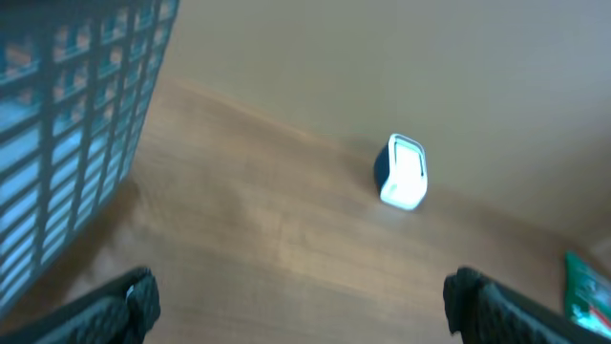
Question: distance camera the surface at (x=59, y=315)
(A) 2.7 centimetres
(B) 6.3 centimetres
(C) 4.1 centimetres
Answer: B

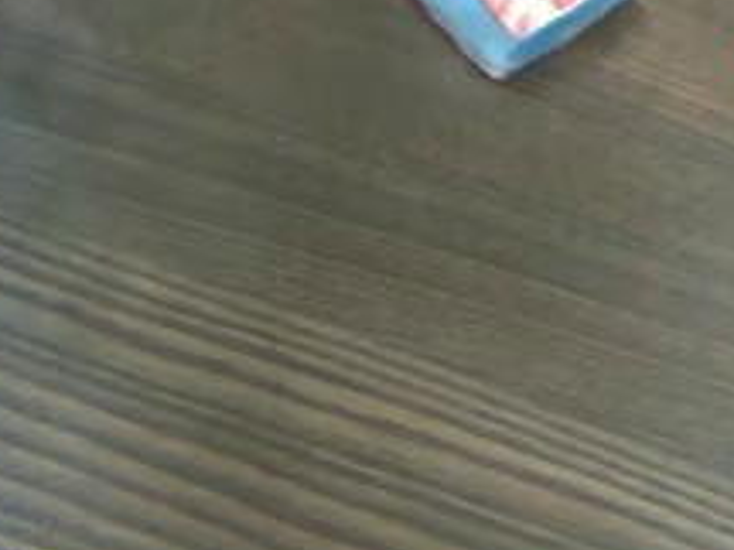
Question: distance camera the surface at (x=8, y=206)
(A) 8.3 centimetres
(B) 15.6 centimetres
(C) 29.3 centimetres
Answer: C

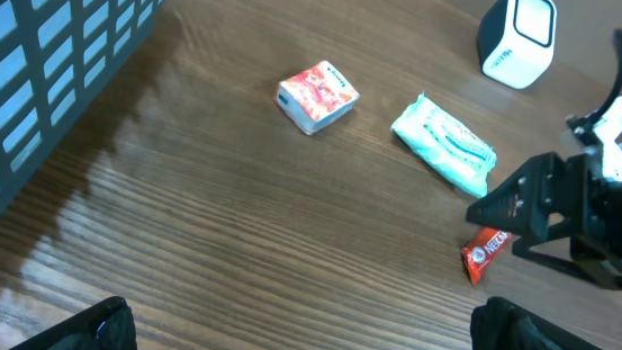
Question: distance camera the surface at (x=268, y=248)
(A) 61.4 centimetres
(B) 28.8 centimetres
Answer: B

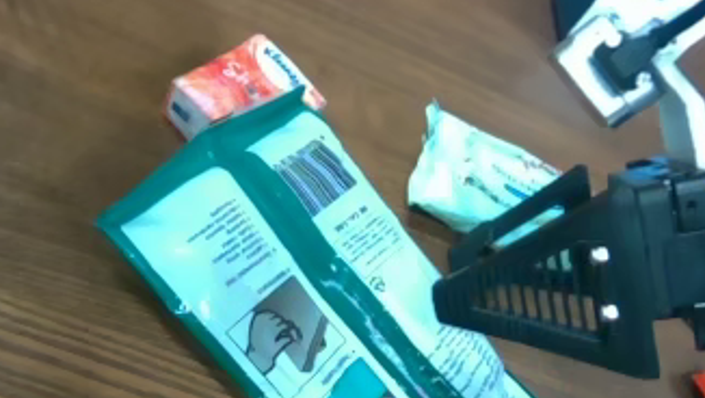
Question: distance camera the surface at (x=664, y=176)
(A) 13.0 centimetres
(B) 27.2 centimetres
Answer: B

